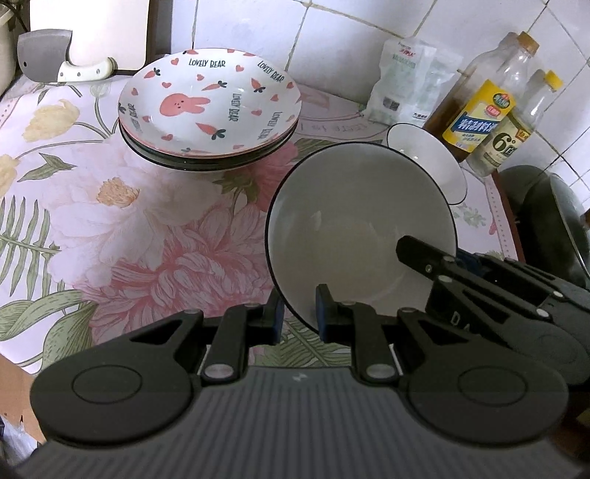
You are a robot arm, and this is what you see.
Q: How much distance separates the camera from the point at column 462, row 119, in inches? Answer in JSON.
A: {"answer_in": 13.3}
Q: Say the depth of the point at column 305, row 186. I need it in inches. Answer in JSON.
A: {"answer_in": 6.3}
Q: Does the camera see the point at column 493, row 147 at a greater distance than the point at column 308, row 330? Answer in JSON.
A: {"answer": true}
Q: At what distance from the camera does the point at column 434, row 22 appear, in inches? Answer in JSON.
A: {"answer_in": 10.4}
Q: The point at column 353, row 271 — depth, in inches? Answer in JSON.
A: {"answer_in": 7.0}
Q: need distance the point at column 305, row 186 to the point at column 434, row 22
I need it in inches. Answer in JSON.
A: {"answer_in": 13.2}
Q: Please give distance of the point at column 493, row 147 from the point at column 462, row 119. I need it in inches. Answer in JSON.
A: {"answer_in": 4.0}
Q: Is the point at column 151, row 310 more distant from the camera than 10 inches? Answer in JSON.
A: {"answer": false}
